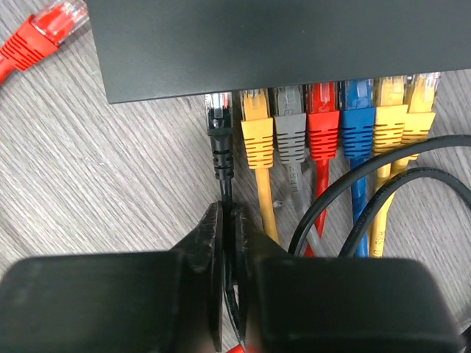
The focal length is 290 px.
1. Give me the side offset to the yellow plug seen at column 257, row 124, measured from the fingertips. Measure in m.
Right: 0.012m
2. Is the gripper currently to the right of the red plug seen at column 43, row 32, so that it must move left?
Yes
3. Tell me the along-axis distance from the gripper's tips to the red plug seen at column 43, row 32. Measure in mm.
~37mm
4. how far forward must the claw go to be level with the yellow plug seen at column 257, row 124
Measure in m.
~0.011m
